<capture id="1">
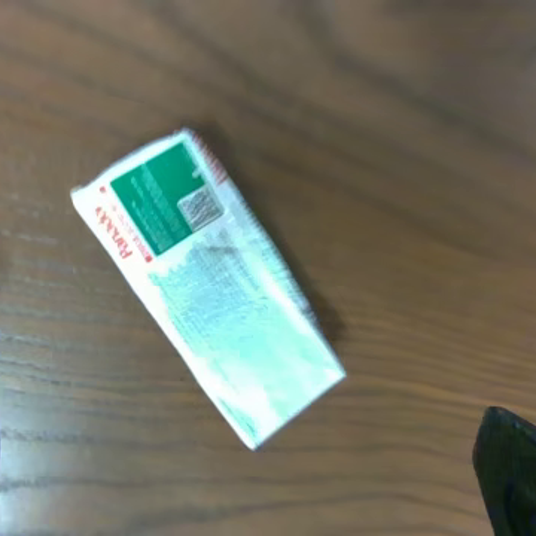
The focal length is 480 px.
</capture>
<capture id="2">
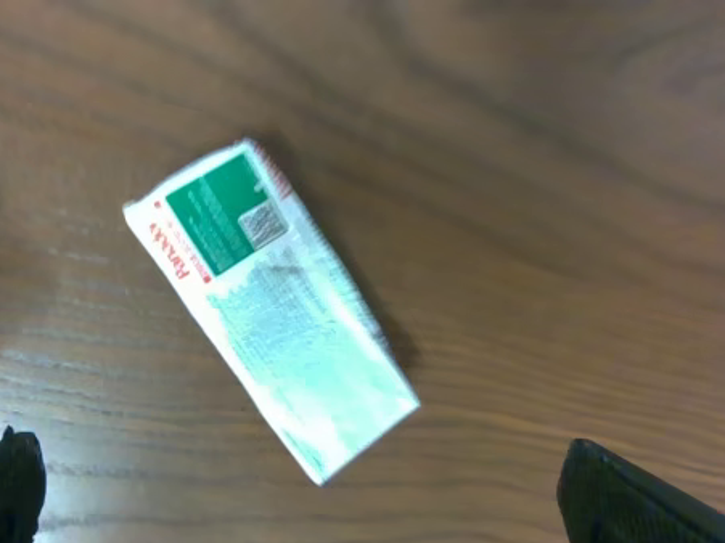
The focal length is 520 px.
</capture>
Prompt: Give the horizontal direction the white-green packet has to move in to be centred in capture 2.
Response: right

